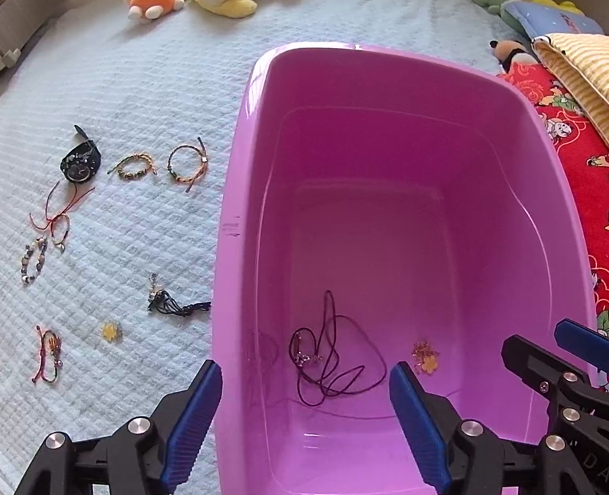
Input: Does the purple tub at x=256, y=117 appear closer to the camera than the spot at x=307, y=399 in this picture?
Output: yes
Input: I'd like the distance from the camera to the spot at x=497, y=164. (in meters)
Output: Estimated at 0.264m.
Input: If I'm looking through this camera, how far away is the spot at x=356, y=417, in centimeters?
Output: Around 29.1cm.
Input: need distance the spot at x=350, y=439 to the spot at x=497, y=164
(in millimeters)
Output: Looks like 330mm.
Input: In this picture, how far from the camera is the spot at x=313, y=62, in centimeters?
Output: Maybe 22.0cm.
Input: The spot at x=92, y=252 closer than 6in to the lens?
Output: no
